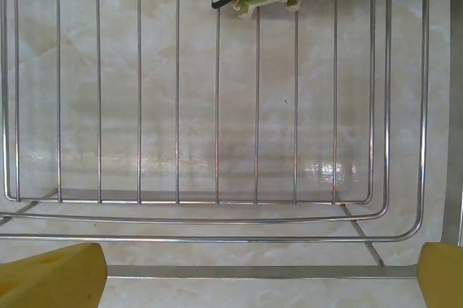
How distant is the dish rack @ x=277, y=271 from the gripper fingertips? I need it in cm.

The dish rack @ x=277, y=271 is 8.0cm away.

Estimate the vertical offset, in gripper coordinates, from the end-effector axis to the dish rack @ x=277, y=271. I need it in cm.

Move the gripper 6.2cm down.

